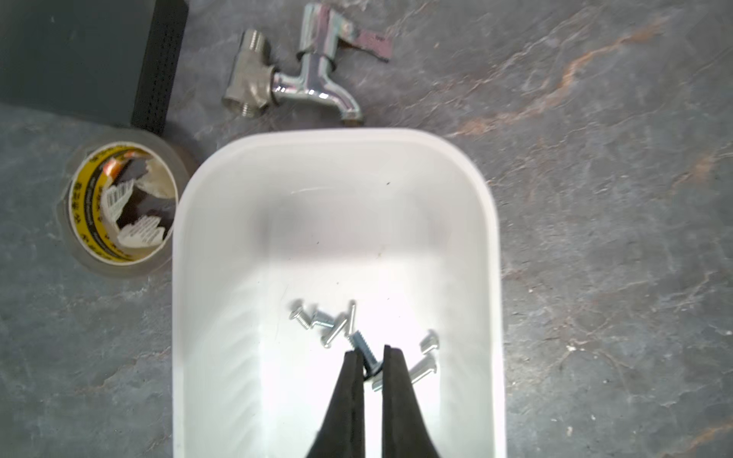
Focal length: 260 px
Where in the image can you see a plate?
I can't answer that: there isn't a plate in the photo.

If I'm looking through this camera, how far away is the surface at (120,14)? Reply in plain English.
The estimated depth of the surface at (120,14) from the camera is 17.5 cm.

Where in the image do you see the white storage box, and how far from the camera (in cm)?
(492,245), 12.3 cm

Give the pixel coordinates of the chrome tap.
(312,80)

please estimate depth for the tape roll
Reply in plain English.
The camera is separated from the tape roll by 18.6 cm.

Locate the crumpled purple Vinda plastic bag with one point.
This photo doesn't show any crumpled purple Vinda plastic bag.

